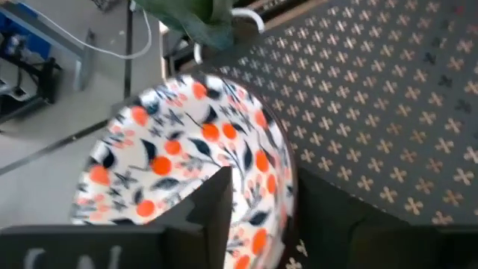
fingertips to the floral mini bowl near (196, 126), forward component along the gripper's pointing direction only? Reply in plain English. Ignoring sideways offset, the floral mini bowl is ahead of the fingertips along the gripper's pointing direction by 0.019 meters.
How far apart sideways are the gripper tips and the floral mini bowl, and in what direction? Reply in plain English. The left/right displacement of the floral mini bowl relative to the tool tip is 0.032 meters left.
